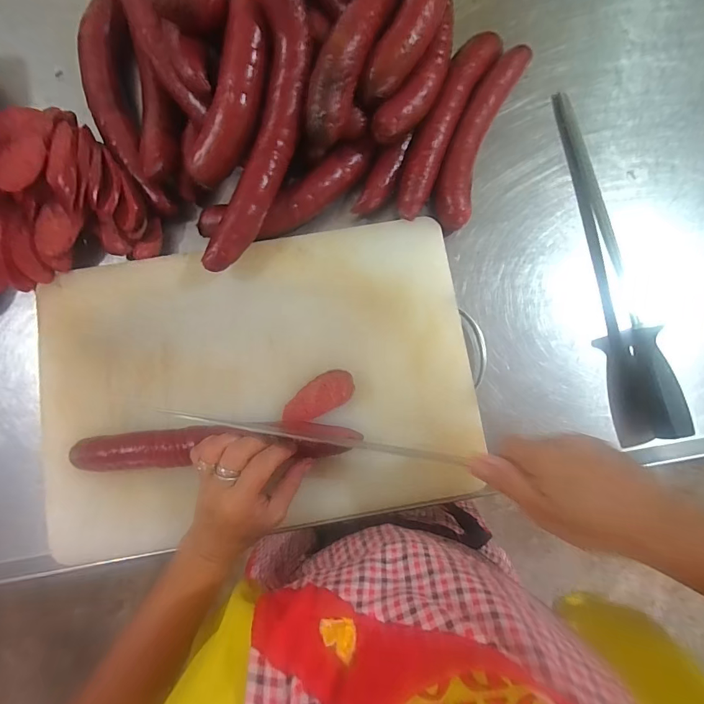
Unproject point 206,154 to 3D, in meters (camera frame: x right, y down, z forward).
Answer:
(-0.144, -0.195, 0.371)

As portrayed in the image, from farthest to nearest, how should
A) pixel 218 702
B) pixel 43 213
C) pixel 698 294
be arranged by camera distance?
1. pixel 698 294
2. pixel 43 213
3. pixel 218 702

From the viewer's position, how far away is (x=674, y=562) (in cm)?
22.3

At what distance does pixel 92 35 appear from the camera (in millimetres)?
440

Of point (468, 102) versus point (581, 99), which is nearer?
point (468, 102)

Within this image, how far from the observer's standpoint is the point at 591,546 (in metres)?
0.242

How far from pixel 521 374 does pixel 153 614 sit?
40.9cm

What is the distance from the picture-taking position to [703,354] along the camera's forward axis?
437 mm

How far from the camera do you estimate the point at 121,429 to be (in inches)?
14.91

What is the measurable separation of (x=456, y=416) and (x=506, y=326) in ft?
0.410

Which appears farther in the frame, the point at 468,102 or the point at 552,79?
the point at 552,79

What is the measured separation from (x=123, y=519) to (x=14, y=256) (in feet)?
0.985

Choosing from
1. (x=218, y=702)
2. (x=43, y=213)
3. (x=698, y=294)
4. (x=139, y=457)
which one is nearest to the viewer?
(x=218, y=702)

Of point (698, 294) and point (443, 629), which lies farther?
point (698, 294)

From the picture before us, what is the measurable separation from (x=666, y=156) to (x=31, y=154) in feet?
2.408

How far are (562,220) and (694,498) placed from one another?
126.4 centimetres

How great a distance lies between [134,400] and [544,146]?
55.5 centimetres

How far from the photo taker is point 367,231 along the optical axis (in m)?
0.415

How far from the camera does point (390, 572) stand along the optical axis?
250 mm

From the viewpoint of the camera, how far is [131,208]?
39.5 cm

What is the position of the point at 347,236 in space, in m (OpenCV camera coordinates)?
(-0.005, -0.128, 0.414)

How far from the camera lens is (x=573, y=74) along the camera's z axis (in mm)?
471

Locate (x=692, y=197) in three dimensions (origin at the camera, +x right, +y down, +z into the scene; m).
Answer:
(0.413, -0.187, 0.453)
